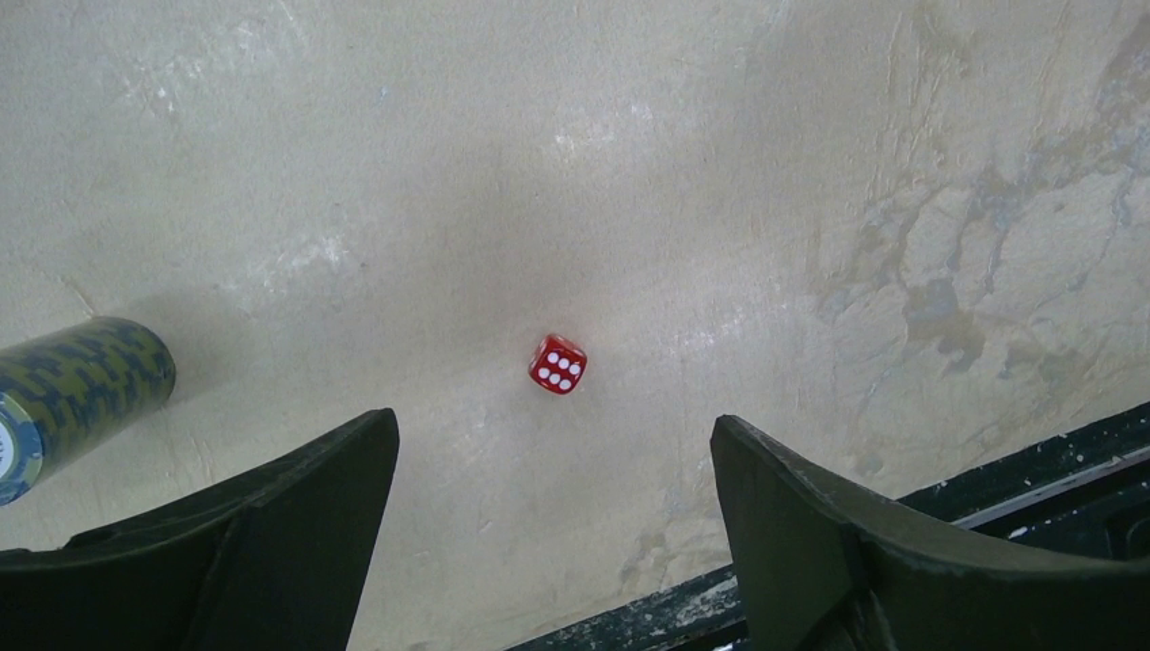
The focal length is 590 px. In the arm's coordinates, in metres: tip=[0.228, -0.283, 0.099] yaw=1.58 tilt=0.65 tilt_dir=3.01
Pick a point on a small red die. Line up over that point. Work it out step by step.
Small red die: at (560, 360)
Where the gripper would land: (541, 354)
Gap right in the picture ~ 0.007 m
Gap up in the picture ~ -0.002 m
Picture right, in the arm's axes = (cos(yaw), sin(yaw)) = (cos(1.58), sin(1.58)) = (-0.009, 1.000)
Picture up, in the arm's axes = (-sin(yaw), cos(yaw)) = (-1.000, -0.009)
Move = gap right * picture right + gap up * picture up = 0.007 * (-0.009, 1.000) + (-0.002) * (-1.000, -0.009) = (0.002, 0.007) m
New position = tip + move = (0.228, -0.283) + (0.002, 0.007) = (0.230, -0.276) m
Length of the move = sqrt(0.002**2 + 0.007**2) = 0.007 m
Lined up already (within 0.02 m)? 0.007 < 0.02, so yes
